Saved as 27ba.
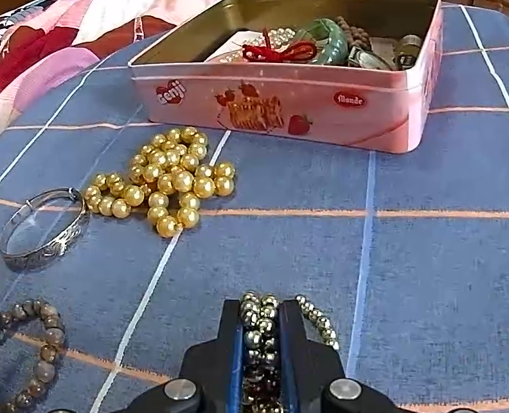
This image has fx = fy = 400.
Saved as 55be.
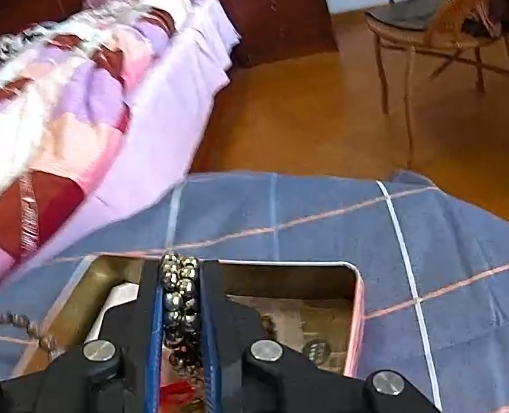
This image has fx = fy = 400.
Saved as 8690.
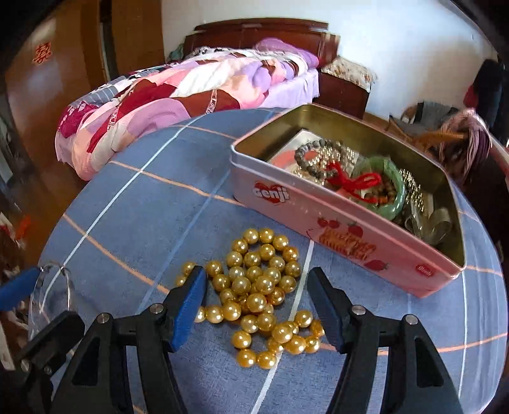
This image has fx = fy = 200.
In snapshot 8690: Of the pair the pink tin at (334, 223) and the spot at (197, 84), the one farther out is the spot at (197, 84).
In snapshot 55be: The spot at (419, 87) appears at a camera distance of 1.477 m.
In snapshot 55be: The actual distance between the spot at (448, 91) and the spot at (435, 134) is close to 0.286 m.
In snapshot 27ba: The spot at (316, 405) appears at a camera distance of 0.070 m.
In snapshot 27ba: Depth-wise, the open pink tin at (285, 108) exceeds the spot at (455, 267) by 0.073 m.
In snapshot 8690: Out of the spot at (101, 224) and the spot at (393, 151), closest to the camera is the spot at (101, 224).
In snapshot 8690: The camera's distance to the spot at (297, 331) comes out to 0.095 m.
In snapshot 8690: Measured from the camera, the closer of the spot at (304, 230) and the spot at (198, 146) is the spot at (304, 230).
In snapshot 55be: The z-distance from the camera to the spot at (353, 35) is 2.001 m.
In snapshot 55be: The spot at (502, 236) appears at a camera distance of 0.236 m.
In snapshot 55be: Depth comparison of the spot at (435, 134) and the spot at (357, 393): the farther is the spot at (435, 134).
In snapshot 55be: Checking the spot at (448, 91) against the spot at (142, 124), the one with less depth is the spot at (142, 124).
